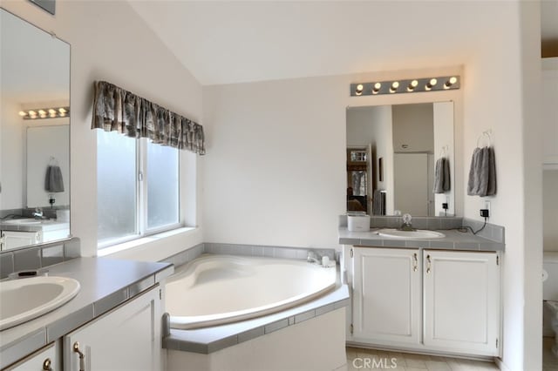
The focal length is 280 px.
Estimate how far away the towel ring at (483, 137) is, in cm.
219.2
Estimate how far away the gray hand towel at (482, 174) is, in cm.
210.7
